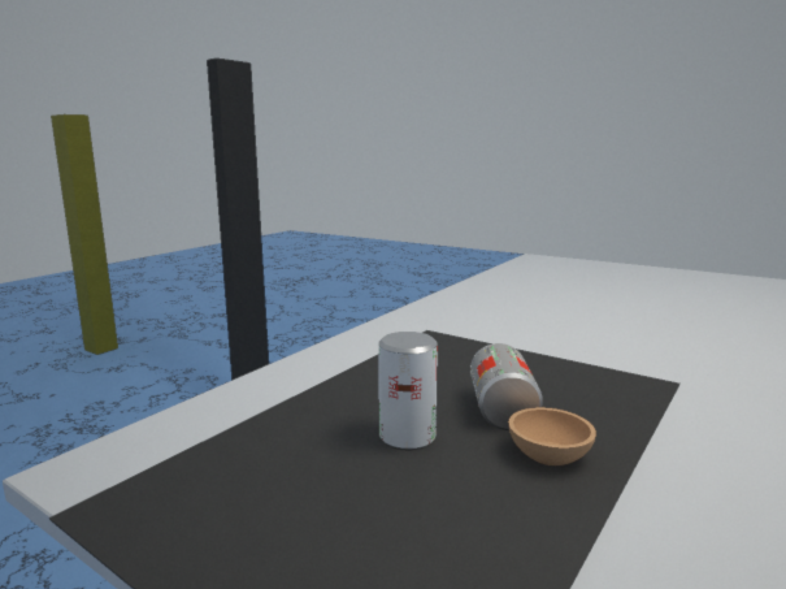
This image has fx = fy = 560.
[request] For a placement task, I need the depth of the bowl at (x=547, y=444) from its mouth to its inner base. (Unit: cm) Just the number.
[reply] 3.1
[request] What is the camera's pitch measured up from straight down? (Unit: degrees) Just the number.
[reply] 75
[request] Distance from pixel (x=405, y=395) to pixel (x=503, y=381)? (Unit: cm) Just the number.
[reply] 12.5
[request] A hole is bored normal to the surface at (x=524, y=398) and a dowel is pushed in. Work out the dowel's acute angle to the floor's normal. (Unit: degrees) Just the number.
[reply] 90
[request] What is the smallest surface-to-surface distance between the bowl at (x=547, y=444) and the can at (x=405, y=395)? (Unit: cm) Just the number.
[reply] 8.1
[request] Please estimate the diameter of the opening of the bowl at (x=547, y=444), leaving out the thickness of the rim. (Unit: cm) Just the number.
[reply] 8.0
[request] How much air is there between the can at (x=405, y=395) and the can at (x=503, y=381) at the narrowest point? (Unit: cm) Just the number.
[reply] 5.5
